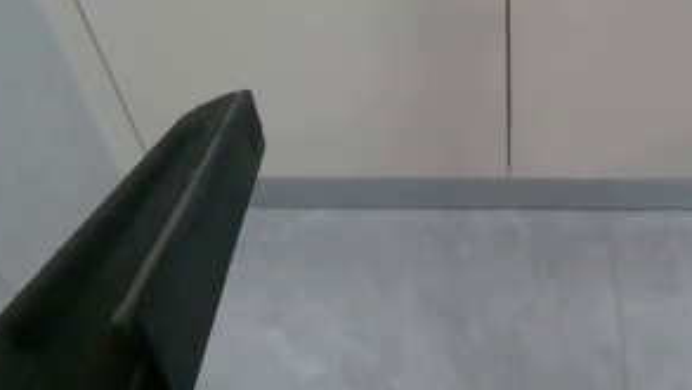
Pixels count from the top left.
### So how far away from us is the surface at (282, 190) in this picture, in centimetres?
About 105.5 centimetres

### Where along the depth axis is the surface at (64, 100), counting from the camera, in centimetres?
About 85.1 centimetres

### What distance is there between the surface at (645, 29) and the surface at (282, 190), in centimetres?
About 53.5 centimetres

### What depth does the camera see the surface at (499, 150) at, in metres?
About 0.854 metres

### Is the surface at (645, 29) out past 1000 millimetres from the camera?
No

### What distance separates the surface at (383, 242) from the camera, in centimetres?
About 102.9 centimetres

